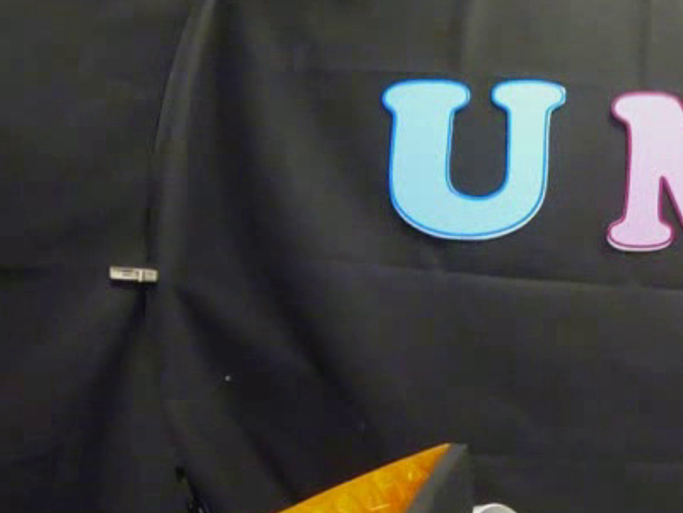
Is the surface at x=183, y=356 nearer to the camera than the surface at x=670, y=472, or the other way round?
The surface at x=670, y=472, by the look of it.
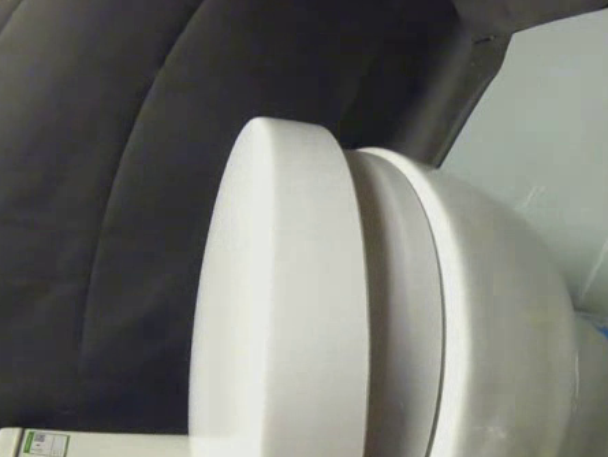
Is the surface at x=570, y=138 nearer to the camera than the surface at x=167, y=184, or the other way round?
The surface at x=570, y=138, by the look of it.
